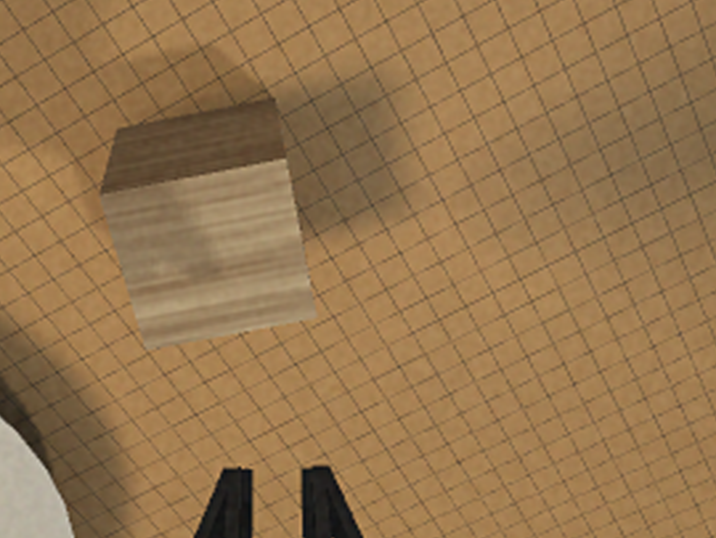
Q1. fingertips to the block under 89 millimetres? (yes/no)
A1. yes

Q2. You're trying to reach point (319, 329). Move left or right?
A2. right

Q3. Determine the axial distance between the fingertips and point (319, 329). Roughly is fine. Don't use digits.
A3. ninety-three millimetres

